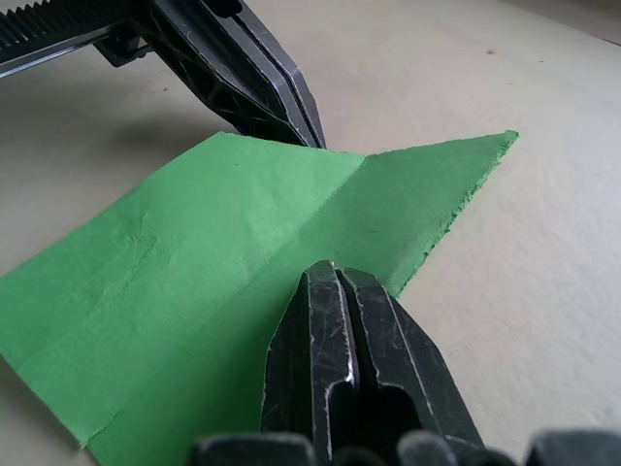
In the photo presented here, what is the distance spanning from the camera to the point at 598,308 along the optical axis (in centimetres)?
10.0

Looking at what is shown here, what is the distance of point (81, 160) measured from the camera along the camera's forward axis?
0.436 ft

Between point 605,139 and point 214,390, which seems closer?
point 214,390

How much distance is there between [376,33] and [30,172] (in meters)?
0.166

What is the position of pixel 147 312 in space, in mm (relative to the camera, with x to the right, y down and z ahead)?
(-42, 21, 97)

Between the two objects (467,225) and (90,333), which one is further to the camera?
(467,225)

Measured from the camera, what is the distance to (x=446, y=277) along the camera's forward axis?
0.339 ft

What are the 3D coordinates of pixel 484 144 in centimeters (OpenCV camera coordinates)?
(6.2, -3.1, 13.6)

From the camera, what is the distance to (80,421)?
0.083 metres

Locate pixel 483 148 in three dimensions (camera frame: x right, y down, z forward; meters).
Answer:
(0.061, -0.029, 0.134)

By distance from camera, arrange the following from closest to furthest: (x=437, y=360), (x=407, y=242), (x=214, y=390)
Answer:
(x=437, y=360), (x=214, y=390), (x=407, y=242)

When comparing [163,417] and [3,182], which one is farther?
[3,182]

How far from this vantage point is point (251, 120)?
12.7cm

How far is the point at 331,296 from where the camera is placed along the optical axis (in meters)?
0.078

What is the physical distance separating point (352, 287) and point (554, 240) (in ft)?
0.234

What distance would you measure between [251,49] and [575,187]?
11.6 centimetres

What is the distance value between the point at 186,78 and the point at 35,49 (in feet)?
0.133

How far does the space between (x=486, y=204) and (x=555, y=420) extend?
0.204 feet

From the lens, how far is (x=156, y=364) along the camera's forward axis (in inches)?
3.56

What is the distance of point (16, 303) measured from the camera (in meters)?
0.097

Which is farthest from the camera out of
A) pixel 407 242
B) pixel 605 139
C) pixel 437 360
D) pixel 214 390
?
pixel 605 139

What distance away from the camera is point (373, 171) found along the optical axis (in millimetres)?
128

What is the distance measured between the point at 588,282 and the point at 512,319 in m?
0.028
